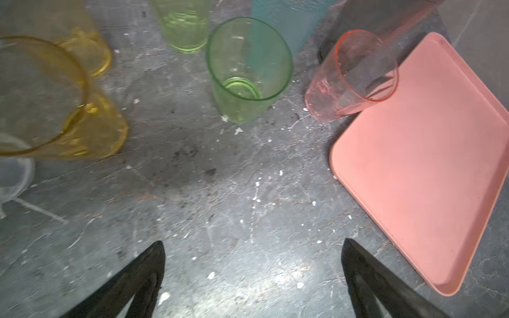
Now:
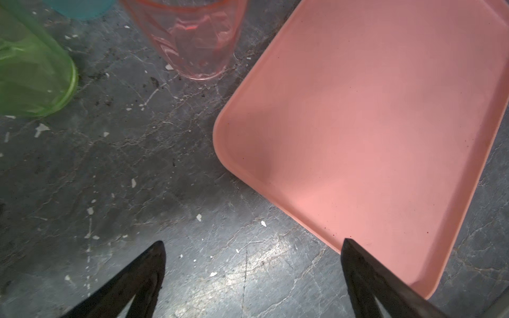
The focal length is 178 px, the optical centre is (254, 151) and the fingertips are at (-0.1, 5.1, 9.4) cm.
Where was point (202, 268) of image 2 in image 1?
[313, 236]
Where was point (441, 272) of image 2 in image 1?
[461, 281]
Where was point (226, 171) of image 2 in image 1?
[331, 178]
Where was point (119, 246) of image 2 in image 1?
[270, 209]
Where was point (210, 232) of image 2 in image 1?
[319, 214]
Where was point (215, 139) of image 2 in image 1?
[333, 157]
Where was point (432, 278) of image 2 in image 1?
[455, 284]
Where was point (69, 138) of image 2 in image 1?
[251, 139]
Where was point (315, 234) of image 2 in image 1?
[383, 231]
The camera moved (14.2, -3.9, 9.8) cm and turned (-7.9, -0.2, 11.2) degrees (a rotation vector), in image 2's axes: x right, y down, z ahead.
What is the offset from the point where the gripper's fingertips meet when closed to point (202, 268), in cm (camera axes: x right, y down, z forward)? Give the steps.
In image 1: (313, 236)
Lens distortion: small
Corrected for the turn = (313, 236) rotated by (7.9, 0.2, -11.2) degrees = (323, 196)
Disparity in x = 323 - 202 = 121 px
Pixels from centre = 323 - 254 = 69 px
Depth = (focal length × move right - pixels from centre × move ahead) / disparity = (178 × 14.2 - 69 × 9.8) / 121 = (2527.6 - 676.2) / 121 = 1851.4 / 121 = 15.3 cm
Right of the camera ≈ -4.5 cm
Down from the camera ≈ 9.5 cm
From the fingertips = (right, down, depth) - fingertips = (-4.5, 9.5, 15.3) - (-0.1, 5.1, 9.4) = (-4.4, 4.4, 5.9) cm
Between the fingers? no
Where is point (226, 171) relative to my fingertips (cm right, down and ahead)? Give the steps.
In image 1: (331, 178)
Lens distortion: small
Corrected for the turn = (331, 178) rotated by (7.9, 0.2, -11.2) degrees = (333, 138)
Disparity in x = 333 - 226 = 107 px
Pixels from centre = 333 - 254 = 79 px
Depth = (focal length × move right - pixels from centre × move ahead) / disparity = (178 × 14.2 - 79 × 9.8) / 107 = (2527.6 - 774.2) / 107 = 1753.4 / 107 = 16.4 cm
Right of the camera = (x - centre x) × depth / focal length = (226 - 254) × 16.4 / 178 = -2.6 cm
Down from the camera = (y - centre y) × depth / focal length = (171 - 151) × 16.4 / 178 = 1.8 cm
From the fingertips = (right, down, depth) - fingertips = (-2.6, 1.8, 16.4) - (-0.1, 5.1, 9.4) = (-2.5, -3.3, 7.0) cm
Between the fingers? no
